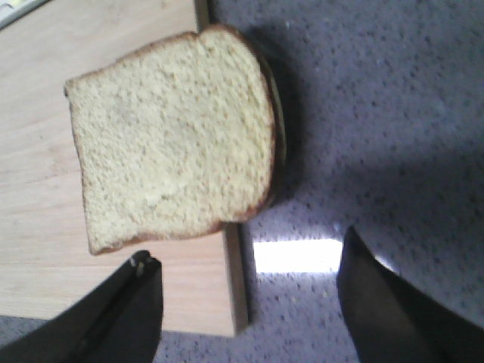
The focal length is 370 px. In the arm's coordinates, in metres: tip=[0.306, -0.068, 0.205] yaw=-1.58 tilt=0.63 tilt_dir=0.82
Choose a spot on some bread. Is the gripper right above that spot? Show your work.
Bread: pixel (177, 128)
Where the gripper would land: (332, 238)
Error right in the picture ≈ -0.077 m
Error up in the picture ≈ 0.062 m
Picture right, in the arm's axes = (cos(yaw), sin(yaw)) = (cos(-1.58), sin(-1.58)) = (-0.009, -1.000)
Picture up, in the arm's axes = (-sin(yaw), cos(yaw)) = (1.000, -0.009)
Move = error right × picture right + error up × picture up = -0.077 × (-0.009, -1.000) + 0.062 × (1.000, -0.009) = (0.063, 0.076) m
New position = tip + move = (0.306, -0.068) + (0.063, 0.076) = (0.369, 0.008) m
Distance to move = √(0.063² + 0.076²) = 0.099 m
Lined up (within 0.02 m)? 0.099 ≥ 0.02, so no
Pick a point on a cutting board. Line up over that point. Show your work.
Cutting board: pixel (68, 38)
Where the gripper would land: (332, 238)
Error right in the picture ≈ -0.186 m
Error up in the picture ≈ 0.142 m
Picture right, in the arm's axes = (cos(yaw), sin(yaw)) = (cos(-1.58), sin(-1.58)) = (-0.009, -1.000)
Picture up, in the arm's axes = (-sin(yaw), cos(yaw)) = (1.000, -0.009)
Move = error right × picture right + error up × picture up = -0.186 × (-0.009, -1.000) + 0.142 × (1.000, -0.009) = (0.144, 0.185) m
New position = tip + move = (0.306, -0.068) + (0.144, 0.185) = (0.450, 0.117) m
Distance to move = √(0.144² + 0.185²) = 0.234 m
Lined up already (within 0.02 m)? 0.234 ≥ 0.02, so no
